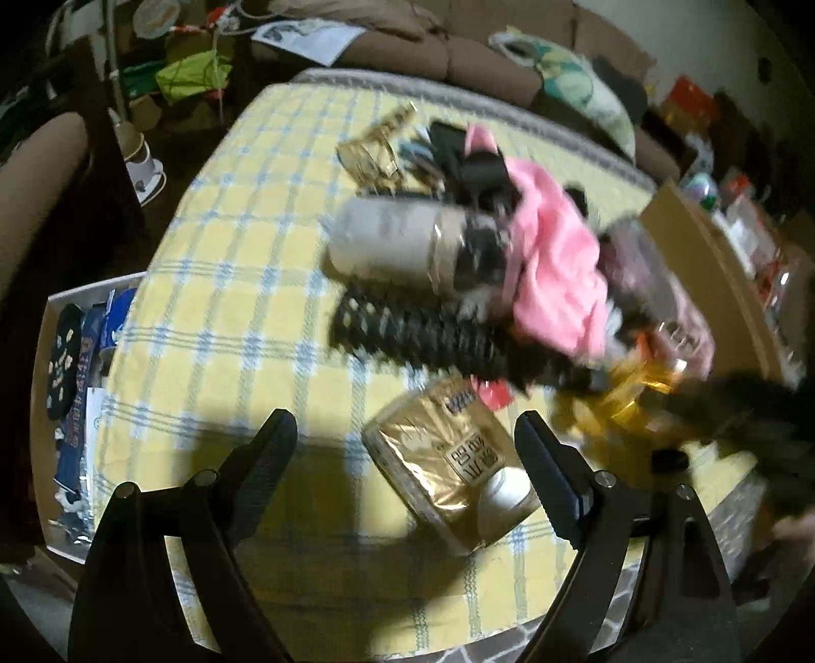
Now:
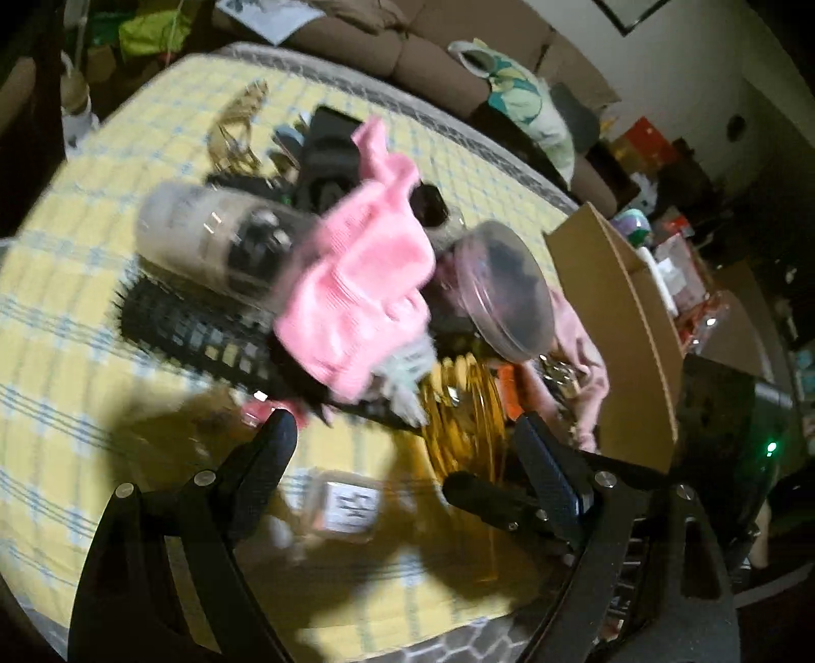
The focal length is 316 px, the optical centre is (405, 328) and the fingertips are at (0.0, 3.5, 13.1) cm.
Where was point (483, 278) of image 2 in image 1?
[637, 260]
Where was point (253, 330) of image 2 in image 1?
[473, 322]
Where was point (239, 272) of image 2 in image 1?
[462, 272]
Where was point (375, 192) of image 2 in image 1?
[544, 197]
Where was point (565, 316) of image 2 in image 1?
[674, 287]
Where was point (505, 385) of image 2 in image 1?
[643, 349]
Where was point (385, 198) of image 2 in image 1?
[555, 202]
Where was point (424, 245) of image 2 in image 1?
[591, 237]
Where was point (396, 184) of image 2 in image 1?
[554, 190]
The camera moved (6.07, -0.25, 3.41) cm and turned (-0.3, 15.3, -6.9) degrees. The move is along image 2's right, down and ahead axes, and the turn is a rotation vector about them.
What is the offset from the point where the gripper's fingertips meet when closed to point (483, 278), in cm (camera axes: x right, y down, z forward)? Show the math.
Match in image 1: (637, 260)
Lens distortion: too large to triangulate
Depth ~ 15.2 cm
Right of the camera ~ 3.9 cm
Down from the camera ~ -2.5 cm
From the fingertips = (right, down, depth) - fingertips = (3.9, -2.5, 15.2) - (0.0, 3.5, 13.1) = (3.9, -6.0, 2.1) cm
Between the fingers? no
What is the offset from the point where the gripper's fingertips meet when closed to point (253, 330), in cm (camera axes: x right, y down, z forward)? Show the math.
Match in image 1: (473, 322)
Lens distortion: too large to triangulate
Depth ~ 13.2 cm
Right of the camera ~ -6.9 cm
Down from the camera ~ 0.1 cm
From the fingertips = (right, down, depth) - fingertips = (-6.9, 0.1, 13.2) - (0.0, 3.5, 13.1) = (-6.9, -3.4, 0.1) cm
Between the fingers? no
